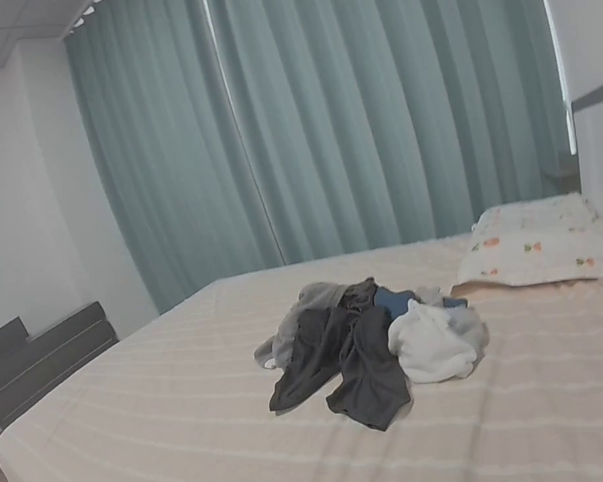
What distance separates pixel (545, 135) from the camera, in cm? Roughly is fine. 137 centimeters.
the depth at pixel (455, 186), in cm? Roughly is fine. 160 centimeters.
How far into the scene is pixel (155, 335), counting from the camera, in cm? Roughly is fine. 142 centimeters.
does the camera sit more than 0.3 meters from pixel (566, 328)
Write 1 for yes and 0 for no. 1
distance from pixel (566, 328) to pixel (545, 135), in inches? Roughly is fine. 51 inches.
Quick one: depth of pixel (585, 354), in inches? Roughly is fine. 16 inches.
